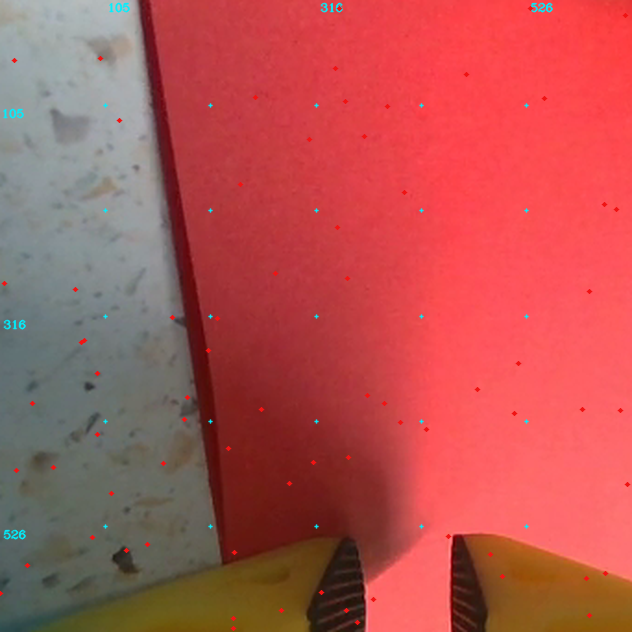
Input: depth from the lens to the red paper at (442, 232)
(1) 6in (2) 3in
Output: (2) 3in
